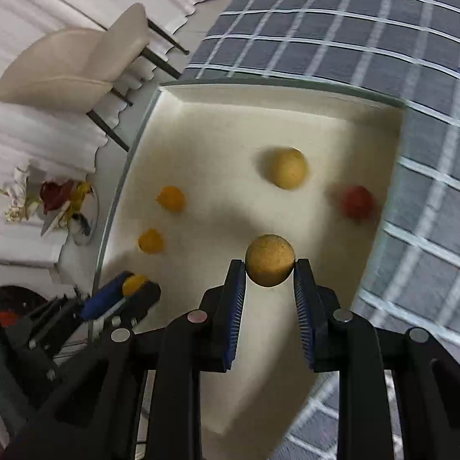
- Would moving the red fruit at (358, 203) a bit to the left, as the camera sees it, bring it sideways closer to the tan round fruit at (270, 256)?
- yes
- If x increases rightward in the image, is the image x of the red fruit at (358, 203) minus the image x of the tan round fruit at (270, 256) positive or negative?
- positive
